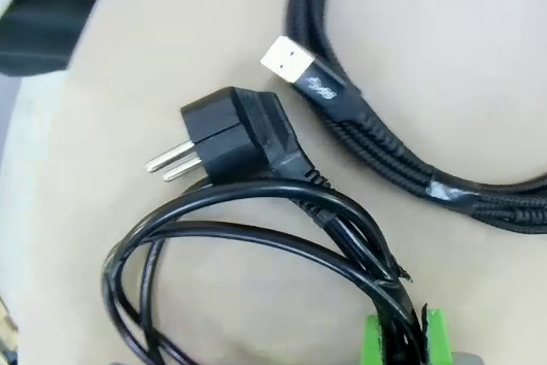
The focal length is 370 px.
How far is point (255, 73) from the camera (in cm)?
14.2
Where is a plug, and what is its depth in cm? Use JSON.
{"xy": [242, 137], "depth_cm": 12.0}
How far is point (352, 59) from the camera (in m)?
0.134
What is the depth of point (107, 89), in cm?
15.4
